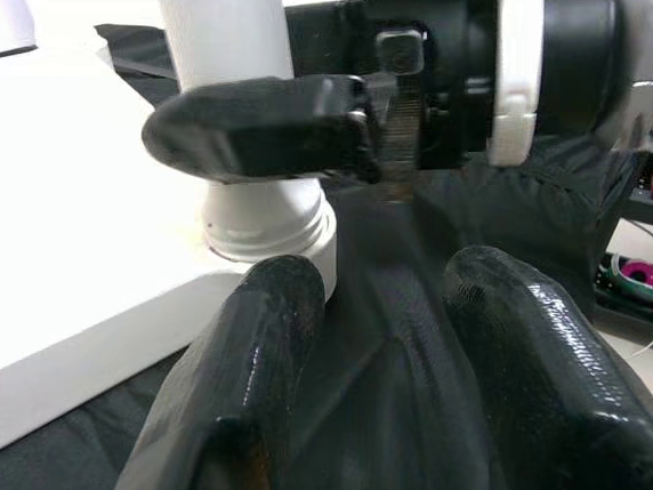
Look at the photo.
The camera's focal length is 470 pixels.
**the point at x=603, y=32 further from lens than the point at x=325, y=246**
No

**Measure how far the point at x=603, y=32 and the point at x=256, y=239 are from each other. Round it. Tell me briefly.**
The distance is about 11 cm.

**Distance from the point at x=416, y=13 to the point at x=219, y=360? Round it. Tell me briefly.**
Roughly 9 cm in a straight line.

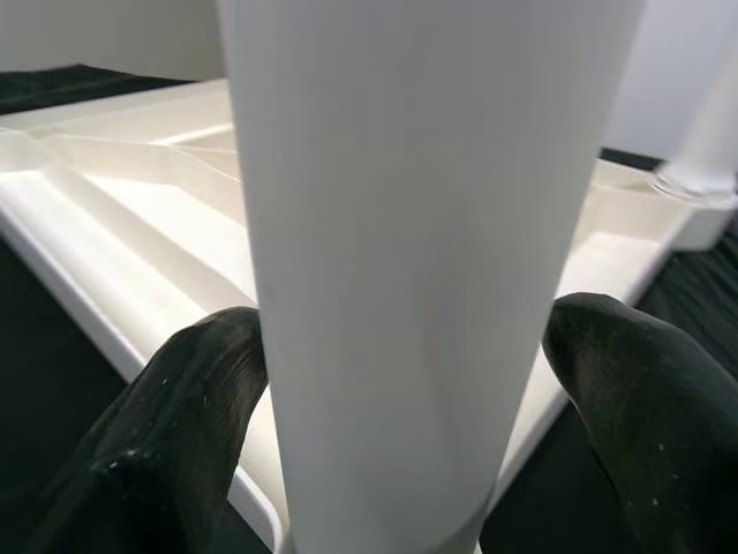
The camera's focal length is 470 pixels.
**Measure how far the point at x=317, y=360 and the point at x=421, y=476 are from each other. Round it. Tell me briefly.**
The distance is about 3 cm.

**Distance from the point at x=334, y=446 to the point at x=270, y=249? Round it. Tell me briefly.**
Roughly 3 cm in a straight line.

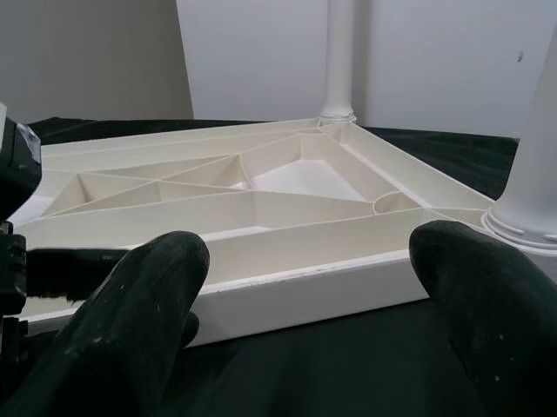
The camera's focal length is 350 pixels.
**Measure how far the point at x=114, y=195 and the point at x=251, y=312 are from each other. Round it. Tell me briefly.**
The distance is about 17 cm.

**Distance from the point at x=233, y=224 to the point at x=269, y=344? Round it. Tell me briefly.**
Roughly 12 cm in a straight line.

